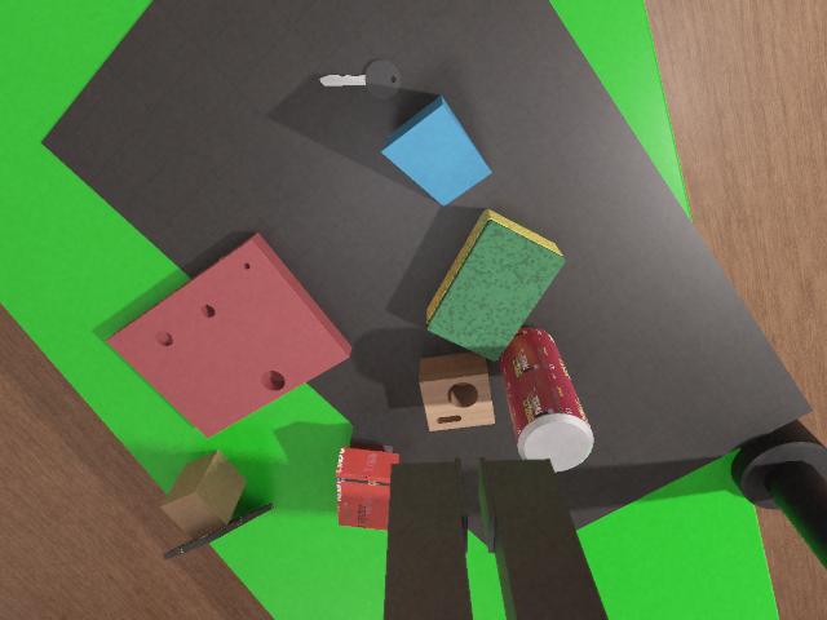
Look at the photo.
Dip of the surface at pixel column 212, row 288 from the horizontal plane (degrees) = 0
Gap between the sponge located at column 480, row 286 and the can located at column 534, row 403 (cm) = 0.6
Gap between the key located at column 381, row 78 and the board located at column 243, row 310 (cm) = 13.3
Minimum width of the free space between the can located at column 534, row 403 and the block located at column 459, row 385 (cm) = 1.2
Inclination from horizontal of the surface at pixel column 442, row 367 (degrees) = 90
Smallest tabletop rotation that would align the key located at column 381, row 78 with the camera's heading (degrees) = 86
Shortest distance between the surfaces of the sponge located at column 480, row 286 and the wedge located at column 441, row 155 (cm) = 2.2
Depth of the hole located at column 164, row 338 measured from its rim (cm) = 0.6
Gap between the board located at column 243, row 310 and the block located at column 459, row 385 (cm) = 6.6
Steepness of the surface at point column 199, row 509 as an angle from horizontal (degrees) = 1
